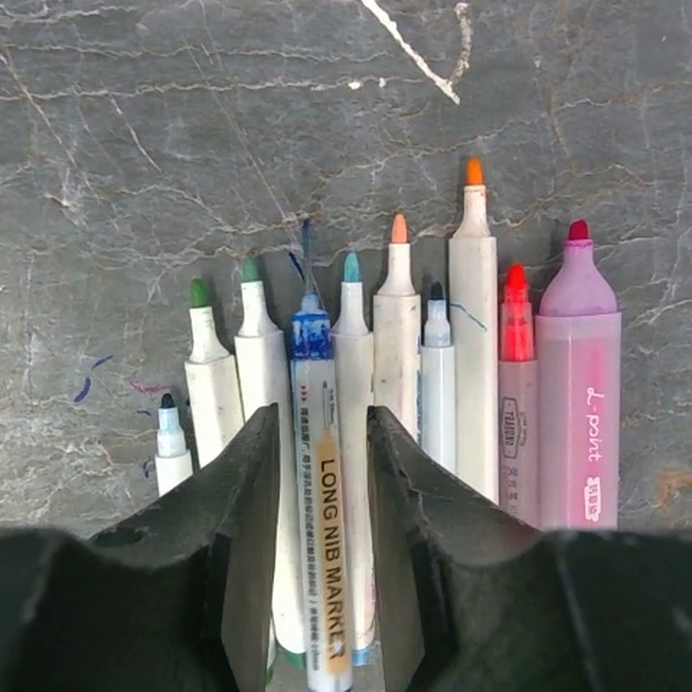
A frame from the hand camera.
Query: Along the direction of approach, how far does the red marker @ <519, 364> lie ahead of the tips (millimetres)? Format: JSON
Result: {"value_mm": 21}
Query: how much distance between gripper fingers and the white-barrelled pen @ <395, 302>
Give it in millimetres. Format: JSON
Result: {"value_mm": 35}
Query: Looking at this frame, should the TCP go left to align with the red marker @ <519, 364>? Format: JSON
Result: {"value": false}
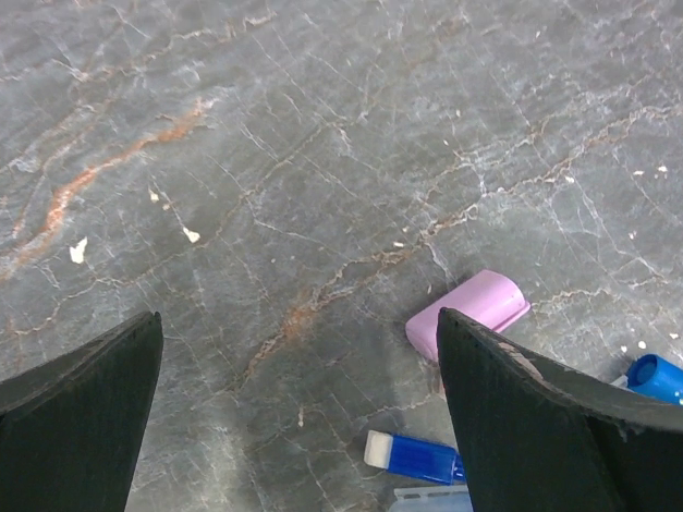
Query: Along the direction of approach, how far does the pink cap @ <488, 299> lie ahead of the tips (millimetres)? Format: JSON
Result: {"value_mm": 15}
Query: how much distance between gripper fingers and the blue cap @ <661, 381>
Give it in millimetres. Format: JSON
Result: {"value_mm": 133}
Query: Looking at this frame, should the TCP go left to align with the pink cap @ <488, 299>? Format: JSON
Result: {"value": false}
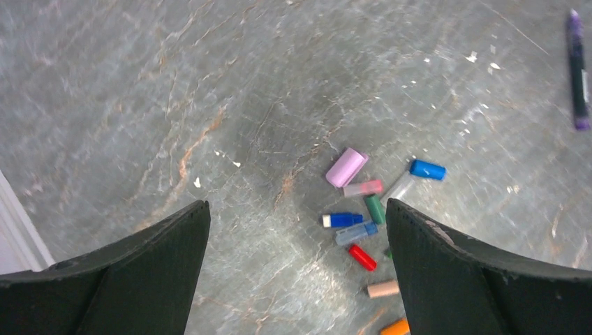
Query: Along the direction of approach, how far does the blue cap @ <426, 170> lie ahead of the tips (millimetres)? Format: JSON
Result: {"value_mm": 109}
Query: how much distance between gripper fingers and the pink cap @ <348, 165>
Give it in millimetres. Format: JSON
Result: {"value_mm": 155}
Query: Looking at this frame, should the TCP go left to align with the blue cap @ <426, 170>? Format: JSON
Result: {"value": false}
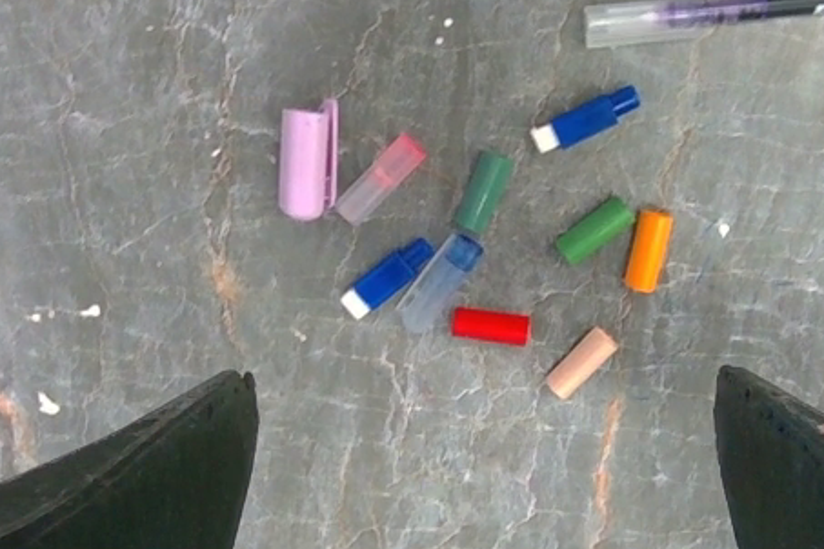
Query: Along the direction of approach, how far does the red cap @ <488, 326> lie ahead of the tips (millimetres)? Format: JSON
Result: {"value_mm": 105}
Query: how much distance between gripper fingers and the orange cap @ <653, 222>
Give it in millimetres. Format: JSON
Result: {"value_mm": 168}
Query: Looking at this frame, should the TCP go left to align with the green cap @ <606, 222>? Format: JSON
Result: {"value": false}
